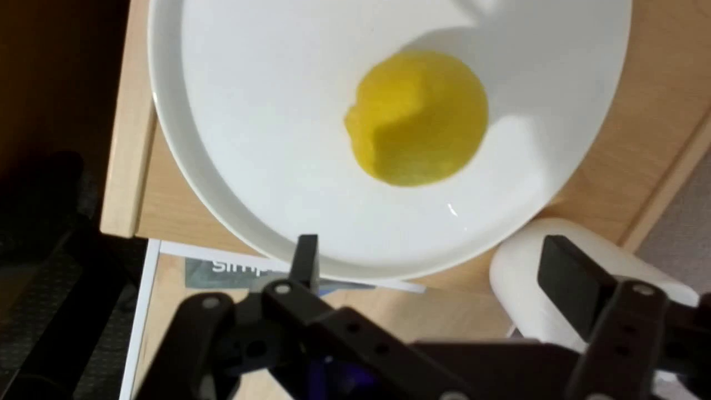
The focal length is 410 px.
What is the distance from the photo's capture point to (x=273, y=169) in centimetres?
24.1

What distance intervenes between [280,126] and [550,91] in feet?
0.536

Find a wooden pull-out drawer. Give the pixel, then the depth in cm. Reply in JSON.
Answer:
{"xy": [450, 317], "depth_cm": 38.7}

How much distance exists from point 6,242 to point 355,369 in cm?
29.8

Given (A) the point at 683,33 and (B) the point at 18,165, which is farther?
(B) the point at 18,165

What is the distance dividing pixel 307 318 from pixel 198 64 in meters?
0.162

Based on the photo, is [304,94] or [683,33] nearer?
[304,94]

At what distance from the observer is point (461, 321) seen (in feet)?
1.289

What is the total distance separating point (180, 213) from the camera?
0.814ft

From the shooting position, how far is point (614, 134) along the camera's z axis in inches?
11.29

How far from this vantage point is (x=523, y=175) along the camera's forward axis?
0.277 meters

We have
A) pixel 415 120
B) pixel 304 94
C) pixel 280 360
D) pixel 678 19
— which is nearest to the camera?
pixel 280 360

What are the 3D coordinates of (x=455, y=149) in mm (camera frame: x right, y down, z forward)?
(51, -27, 212)

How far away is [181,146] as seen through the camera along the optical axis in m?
0.217

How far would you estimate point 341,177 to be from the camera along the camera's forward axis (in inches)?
9.96

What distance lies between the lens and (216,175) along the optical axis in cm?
23.3

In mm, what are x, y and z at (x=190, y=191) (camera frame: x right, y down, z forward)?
(-100, -6, 243)

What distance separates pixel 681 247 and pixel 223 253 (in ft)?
1.220
